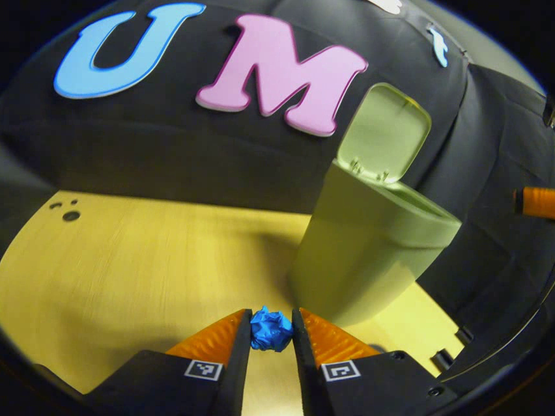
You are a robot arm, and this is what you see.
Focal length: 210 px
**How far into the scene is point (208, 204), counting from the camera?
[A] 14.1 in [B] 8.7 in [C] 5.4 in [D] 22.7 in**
[D]

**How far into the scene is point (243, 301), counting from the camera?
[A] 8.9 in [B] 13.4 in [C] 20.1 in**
[B]

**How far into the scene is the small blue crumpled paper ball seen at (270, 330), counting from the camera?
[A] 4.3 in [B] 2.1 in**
[A]

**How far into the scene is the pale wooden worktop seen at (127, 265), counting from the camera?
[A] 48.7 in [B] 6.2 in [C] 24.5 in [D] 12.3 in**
[D]

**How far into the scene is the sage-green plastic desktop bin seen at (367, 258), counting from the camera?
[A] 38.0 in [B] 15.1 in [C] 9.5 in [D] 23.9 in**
[C]

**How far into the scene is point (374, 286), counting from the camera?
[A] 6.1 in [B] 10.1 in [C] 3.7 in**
[B]

